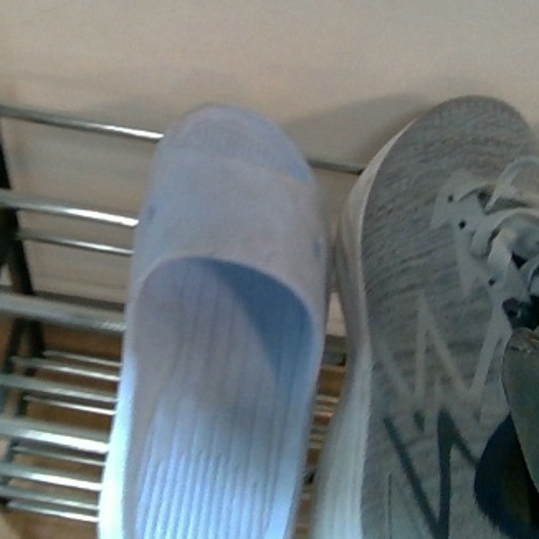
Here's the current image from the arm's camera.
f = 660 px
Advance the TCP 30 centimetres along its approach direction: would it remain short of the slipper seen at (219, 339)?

nope

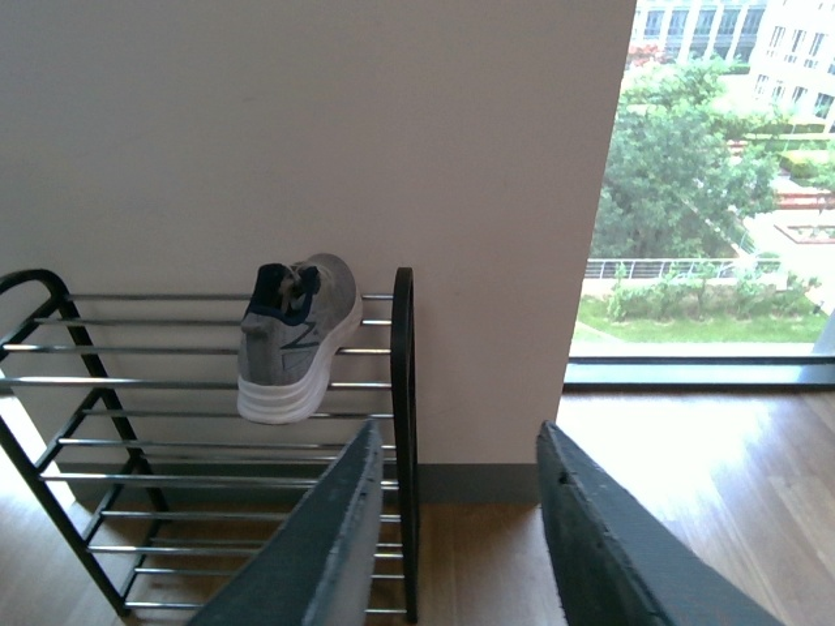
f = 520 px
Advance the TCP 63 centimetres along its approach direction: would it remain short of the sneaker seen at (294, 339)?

nope

